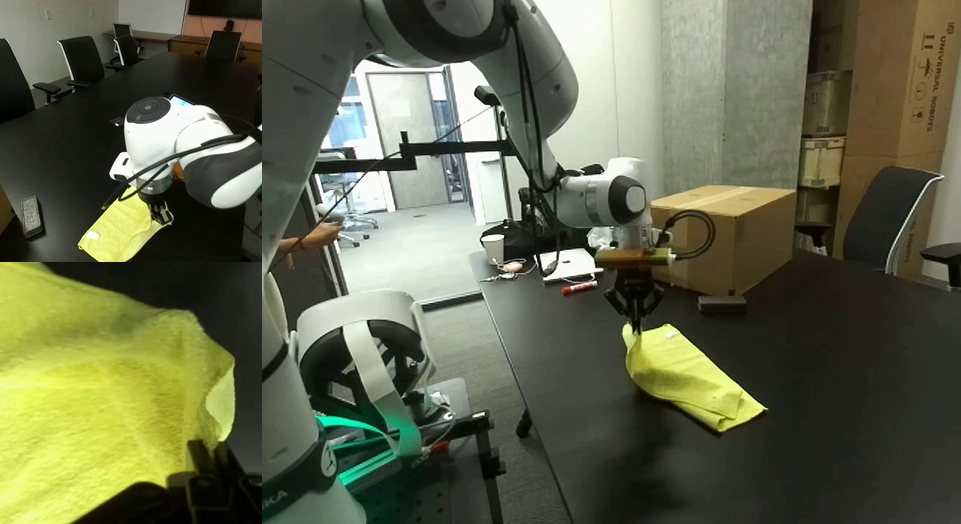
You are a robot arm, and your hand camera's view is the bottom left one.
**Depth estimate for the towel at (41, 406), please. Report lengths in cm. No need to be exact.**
25 cm

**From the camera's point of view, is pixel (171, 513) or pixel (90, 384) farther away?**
pixel (90, 384)

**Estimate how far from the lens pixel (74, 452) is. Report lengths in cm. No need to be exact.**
25 cm

